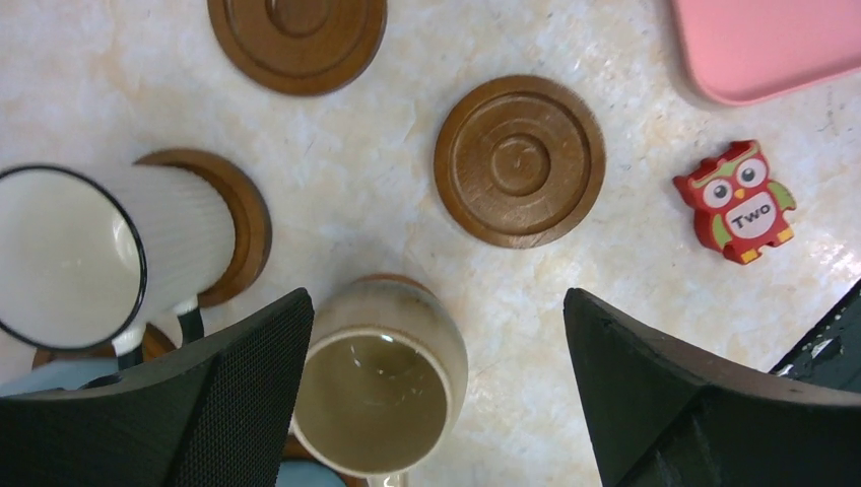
Q1. Edge to edge, how wide is the brown coaster located at (518, 156) in cm? Tell me briefly.
A1. roughly 10.8 centimeters

Q2. The brown coaster located at (518, 156) and the white ribbed cup located at (121, 222): which is further from the camera? Answer in a sentence.
A2. The brown coaster is more distant.

Q3. Tell me how far into the scene the beige cup located at (384, 375) sits, measured from the camera. I need it in cm. Answer in a sentence.
A3. It's about 31.1 centimeters away.

